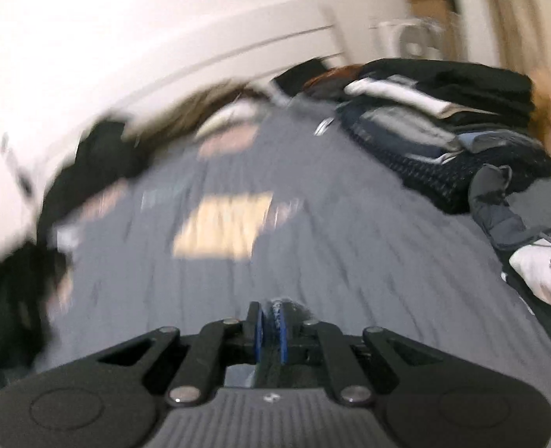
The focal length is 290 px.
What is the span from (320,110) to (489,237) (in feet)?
2.150

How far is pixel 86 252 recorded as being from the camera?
26.82 inches

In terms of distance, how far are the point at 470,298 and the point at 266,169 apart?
0.554m

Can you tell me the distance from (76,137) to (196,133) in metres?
0.788

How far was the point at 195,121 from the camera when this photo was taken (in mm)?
1091

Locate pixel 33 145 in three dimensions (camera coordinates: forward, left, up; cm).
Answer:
(123.7, 144.1, 49.7)

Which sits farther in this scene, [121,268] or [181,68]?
[181,68]

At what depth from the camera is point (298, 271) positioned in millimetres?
400

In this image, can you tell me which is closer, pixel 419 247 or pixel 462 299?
pixel 462 299

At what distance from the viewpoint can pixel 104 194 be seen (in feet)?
3.416

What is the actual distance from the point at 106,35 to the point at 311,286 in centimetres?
156.5

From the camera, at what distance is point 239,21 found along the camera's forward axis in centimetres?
117.2

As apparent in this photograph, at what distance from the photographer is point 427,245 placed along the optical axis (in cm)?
35.0

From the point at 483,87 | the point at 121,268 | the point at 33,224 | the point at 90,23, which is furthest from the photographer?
the point at 33,224

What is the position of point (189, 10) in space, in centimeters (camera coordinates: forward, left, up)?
(110.6, 41.6, 106.8)

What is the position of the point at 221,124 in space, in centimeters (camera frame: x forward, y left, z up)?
(110.3, 21.6, 40.0)

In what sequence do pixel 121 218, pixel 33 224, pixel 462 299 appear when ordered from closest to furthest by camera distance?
pixel 462 299 < pixel 121 218 < pixel 33 224

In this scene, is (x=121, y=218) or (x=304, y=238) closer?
(x=304, y=238)

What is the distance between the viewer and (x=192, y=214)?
64.4cm

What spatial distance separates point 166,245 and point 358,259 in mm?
390

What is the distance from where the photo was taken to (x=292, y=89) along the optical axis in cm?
125.3

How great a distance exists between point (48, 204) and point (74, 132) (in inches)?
17.96

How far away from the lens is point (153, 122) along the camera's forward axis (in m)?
1.057
